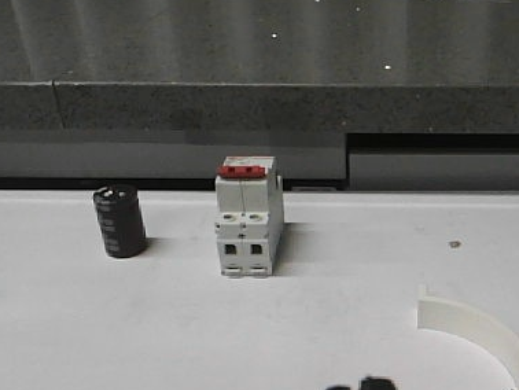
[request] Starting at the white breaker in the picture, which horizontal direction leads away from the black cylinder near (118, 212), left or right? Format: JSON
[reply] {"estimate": "right"}
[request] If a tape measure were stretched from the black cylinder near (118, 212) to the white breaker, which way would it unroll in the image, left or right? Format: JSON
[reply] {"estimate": "right"}
